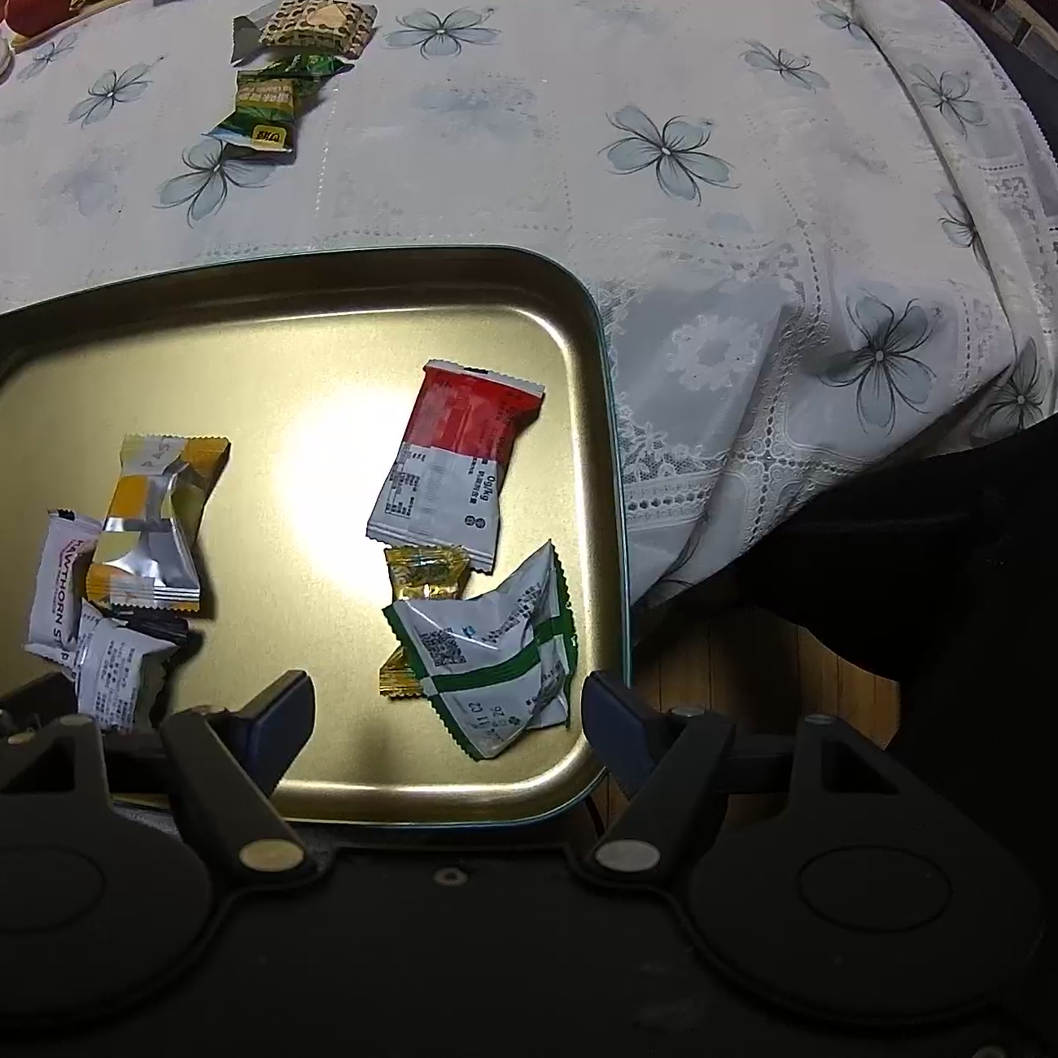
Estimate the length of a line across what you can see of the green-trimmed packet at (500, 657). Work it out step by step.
Real size ≈ 5.3 cm
Edge pixels: (422, 688), (570, 631)
Apparent size = √((570 - 422)² + (688 - 631)²) = 159 px
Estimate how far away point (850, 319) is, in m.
0.24
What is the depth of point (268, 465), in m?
0.23
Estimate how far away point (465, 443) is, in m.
0.22
